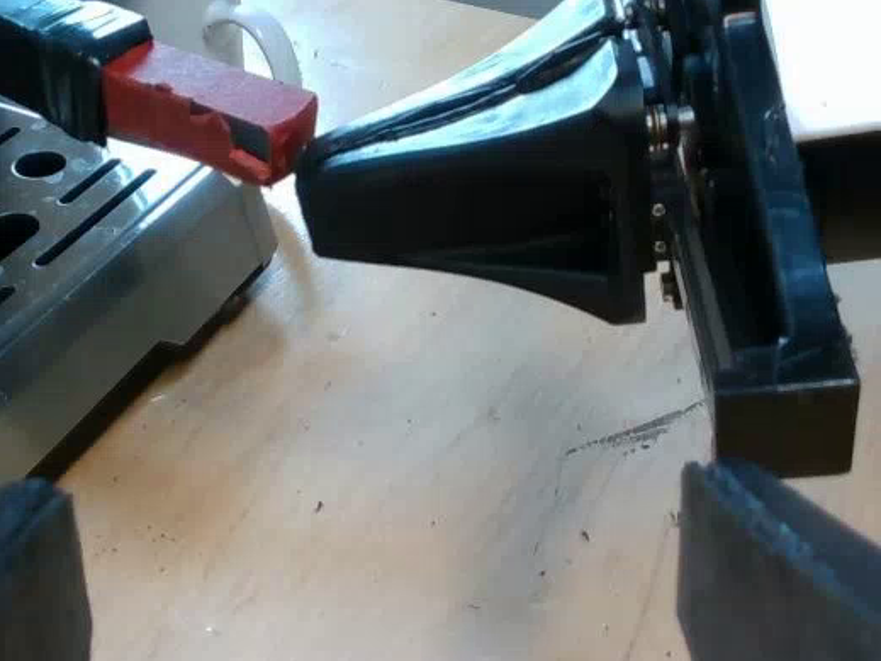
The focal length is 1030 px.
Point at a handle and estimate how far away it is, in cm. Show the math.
Position in the image: (260, 24)
Opposite edges: (212, 2), (298, 65)
Apparent span = √((298 − 212)² + (65 − 2)²) = 107 px
Actual span ≈ 4.5 cm
Depth = focal length × actual span ÷ apparent span = 1030 × 4.5 ÷ 107 = 43.3 cm
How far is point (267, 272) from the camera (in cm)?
43.3
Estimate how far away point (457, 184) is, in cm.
19.8
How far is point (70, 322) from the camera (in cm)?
32.6
